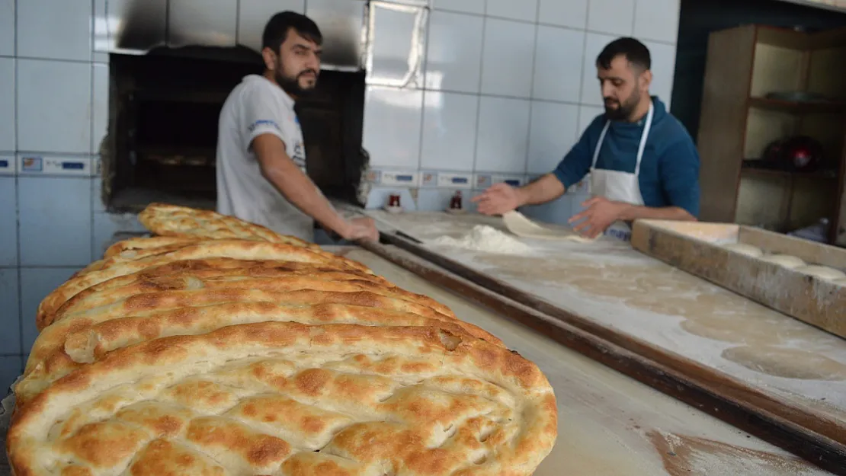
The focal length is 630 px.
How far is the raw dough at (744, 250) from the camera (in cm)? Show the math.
Edge pixels: (725, 244), (763, 254)
Physical span ≈ 13.1 cm
Apparent span = √((763 - 725)² + (254 - 244)²) = 39 px
Depth = focal length × physical span / apparent span = 630 × 13.1 / 39 = 211.6 cm
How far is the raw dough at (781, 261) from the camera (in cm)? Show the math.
Edge pixels: (762, 257), (805, 264)
Physical span ≈ 13.3 cm
Apparent span = √((805 - 762)² + (264 - 257)²) = 44 px
Depth = focal length × physical span / apparent span = 630 × 13.3 / 44 = 190.4 cm
